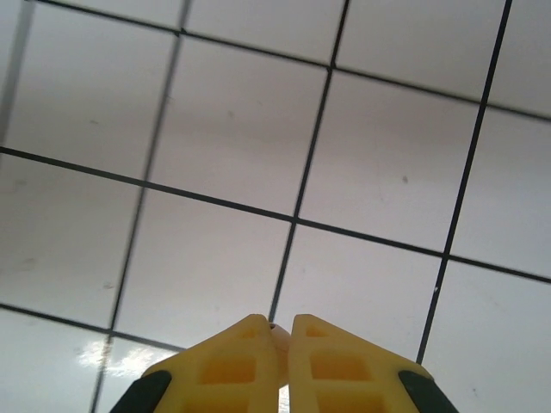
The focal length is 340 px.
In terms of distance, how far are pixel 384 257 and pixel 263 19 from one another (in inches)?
6.73

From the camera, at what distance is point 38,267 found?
22.1 centimetres

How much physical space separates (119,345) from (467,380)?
228 mm

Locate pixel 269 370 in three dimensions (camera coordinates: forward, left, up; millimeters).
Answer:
(63, 1, -30)

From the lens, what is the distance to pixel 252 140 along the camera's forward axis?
0.217 m

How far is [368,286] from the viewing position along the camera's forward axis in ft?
0.716

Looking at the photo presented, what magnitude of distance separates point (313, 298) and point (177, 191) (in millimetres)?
112

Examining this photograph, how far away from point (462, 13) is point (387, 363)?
0.236 meters

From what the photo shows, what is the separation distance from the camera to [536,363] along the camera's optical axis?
0.714ft

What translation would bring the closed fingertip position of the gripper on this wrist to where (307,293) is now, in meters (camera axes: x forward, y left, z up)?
(0.126, -0.019, -0.019)

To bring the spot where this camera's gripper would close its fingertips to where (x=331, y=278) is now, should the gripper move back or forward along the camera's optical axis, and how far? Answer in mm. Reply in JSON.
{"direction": "forward", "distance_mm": 125}

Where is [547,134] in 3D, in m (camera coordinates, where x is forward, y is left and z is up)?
(0.215, -0.173, 0.048)

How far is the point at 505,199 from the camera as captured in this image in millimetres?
216

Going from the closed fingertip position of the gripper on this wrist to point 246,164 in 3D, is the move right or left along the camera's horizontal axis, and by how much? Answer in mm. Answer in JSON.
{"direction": "left", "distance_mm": 20}

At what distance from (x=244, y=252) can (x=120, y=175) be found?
0.308 ft

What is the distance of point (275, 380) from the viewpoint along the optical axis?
0.201ft

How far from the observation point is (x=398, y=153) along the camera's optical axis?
0.710 ft

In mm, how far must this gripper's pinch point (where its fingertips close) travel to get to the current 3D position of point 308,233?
128

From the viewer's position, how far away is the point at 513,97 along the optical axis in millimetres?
214

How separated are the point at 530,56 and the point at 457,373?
8.21 inches

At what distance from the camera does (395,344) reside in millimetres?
219

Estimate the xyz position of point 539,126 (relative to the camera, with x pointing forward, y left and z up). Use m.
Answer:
(0.215, -0.168, 0.054)
